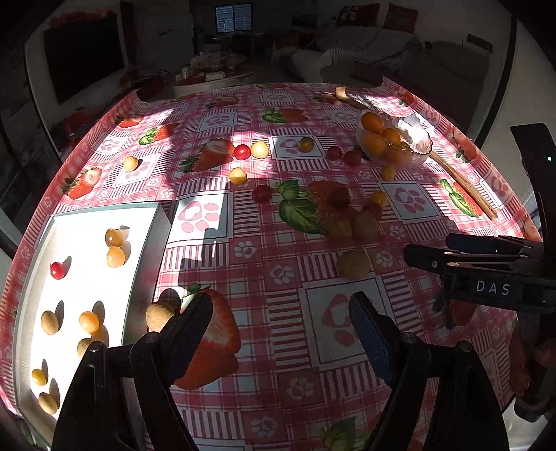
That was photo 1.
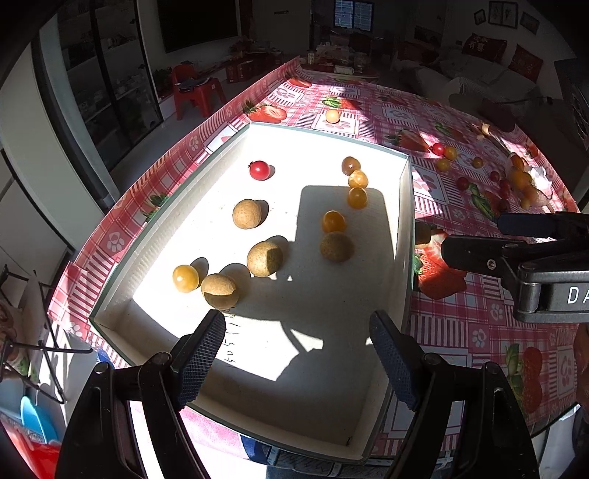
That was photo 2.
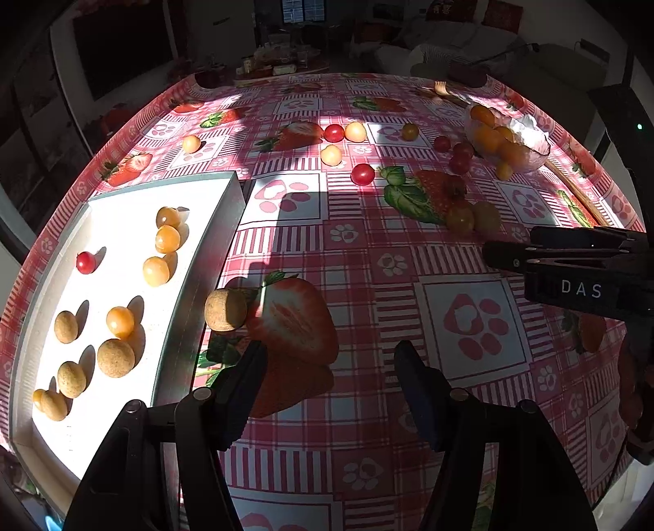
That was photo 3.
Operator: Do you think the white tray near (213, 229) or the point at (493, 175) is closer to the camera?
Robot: The white tray near (213, 229)
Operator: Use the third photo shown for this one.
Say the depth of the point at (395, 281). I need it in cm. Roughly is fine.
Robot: Roughly 15 centimeters
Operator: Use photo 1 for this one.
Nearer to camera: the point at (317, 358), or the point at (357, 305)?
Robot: The point at (357, 305)
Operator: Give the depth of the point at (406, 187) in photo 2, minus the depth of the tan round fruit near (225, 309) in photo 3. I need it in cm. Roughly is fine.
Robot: 9 centimeters
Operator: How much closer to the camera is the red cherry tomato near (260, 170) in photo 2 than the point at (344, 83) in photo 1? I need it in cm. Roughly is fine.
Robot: 76 centimeters
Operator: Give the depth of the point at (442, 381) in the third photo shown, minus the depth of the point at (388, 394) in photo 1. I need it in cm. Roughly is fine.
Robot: -3 centimeters
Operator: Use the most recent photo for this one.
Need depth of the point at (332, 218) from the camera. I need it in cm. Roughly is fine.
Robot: Roughly 18 centimeters
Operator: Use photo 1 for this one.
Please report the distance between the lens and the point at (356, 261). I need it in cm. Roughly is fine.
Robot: Roughly 16 centimeters
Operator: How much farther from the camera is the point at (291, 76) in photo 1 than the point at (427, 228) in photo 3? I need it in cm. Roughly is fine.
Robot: 205 centimeters
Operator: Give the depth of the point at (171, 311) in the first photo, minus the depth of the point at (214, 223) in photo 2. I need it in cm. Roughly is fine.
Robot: -6 centimeters
